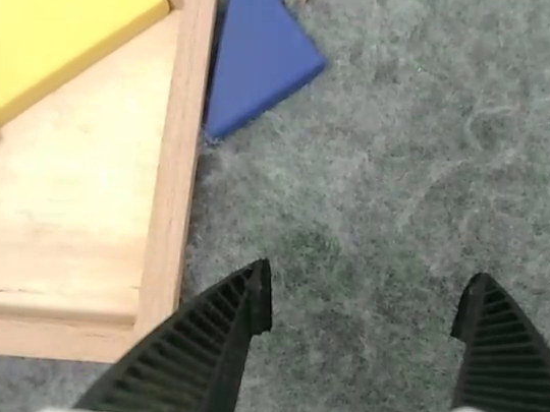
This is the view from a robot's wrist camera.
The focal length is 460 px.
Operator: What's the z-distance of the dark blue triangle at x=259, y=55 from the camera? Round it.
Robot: 6 inches
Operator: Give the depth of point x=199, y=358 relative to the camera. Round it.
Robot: 4 inches
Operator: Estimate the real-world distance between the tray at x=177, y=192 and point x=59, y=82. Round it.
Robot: 2 inches
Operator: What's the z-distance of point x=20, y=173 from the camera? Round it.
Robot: 6 inches
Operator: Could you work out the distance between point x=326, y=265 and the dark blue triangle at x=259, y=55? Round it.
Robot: 3 inches
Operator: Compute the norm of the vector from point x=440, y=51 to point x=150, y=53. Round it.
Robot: 4 inches
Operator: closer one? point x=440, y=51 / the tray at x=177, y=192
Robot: the tray at x=177, y=192
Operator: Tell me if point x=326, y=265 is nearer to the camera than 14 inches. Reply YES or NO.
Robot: YES
